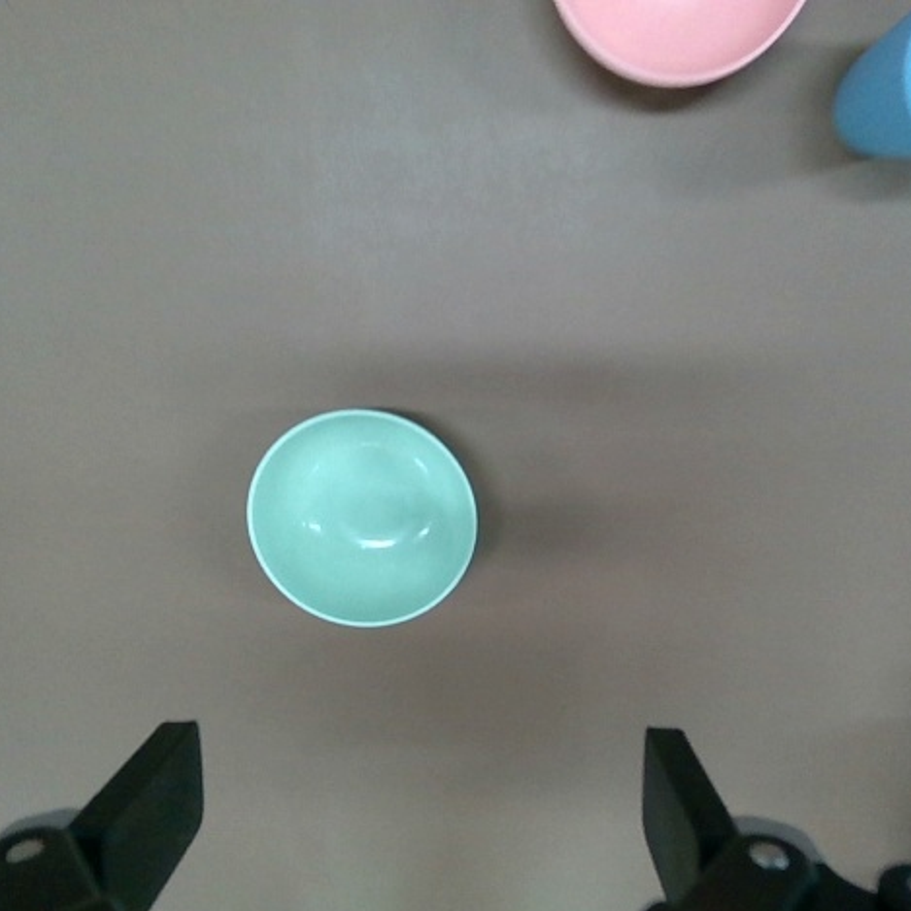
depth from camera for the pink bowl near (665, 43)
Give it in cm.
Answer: Approximately 40.2 cm.
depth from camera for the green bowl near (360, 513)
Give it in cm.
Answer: Approximately 48.9 cm.
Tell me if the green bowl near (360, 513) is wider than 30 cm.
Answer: nope
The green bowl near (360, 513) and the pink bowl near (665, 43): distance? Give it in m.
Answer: Roughly 0.325 m.
